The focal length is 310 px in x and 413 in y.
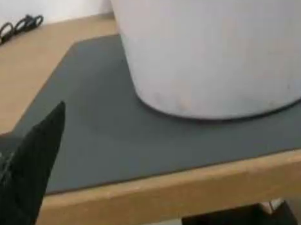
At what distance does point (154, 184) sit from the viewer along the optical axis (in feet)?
0.740

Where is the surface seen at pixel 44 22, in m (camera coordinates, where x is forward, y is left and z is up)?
(0.840, 0.278, 0.179)

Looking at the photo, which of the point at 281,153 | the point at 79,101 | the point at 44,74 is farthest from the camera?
the point at 44,74

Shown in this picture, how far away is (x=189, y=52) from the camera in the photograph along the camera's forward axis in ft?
0.774

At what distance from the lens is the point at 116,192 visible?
0.227m

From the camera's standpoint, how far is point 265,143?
0.233 m

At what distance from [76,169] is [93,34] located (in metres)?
0.433

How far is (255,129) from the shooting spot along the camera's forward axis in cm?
24.7

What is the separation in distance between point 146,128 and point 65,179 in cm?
7.9

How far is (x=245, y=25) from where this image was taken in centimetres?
22.1

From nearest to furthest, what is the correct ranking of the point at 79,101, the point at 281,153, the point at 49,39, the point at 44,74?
the point at 281,153 → the point at 79,101 → the point at 44,74 → the point at 49,39

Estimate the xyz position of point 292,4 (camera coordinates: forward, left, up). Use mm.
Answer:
(220, -101, 58)

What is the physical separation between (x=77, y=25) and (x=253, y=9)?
60.3 centimetres

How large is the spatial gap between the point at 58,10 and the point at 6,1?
0.134 meters

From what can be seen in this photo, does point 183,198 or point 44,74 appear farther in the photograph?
point 44,74

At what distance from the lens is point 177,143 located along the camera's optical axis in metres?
0.254

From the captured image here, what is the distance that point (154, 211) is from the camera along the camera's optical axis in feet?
0.753

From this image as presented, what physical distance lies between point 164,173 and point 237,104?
0.244 ft

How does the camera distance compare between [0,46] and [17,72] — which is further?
[0,46]

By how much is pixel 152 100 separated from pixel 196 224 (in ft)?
3.474

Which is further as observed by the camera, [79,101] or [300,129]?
[79,101]

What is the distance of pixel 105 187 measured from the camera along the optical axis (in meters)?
0.232

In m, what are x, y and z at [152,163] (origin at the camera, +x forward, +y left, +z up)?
(0.239, -0.002, -0.029)
